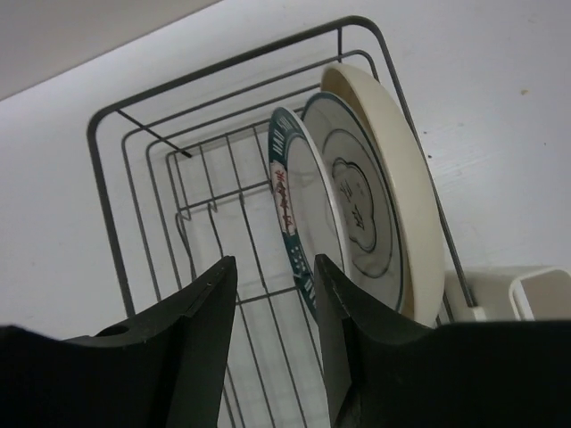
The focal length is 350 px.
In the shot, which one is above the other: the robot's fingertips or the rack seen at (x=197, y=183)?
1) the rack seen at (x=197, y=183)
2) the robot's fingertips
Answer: 1
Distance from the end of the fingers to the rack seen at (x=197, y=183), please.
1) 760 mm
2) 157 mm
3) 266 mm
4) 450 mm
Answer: 3
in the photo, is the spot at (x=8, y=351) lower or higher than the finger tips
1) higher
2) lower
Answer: 2
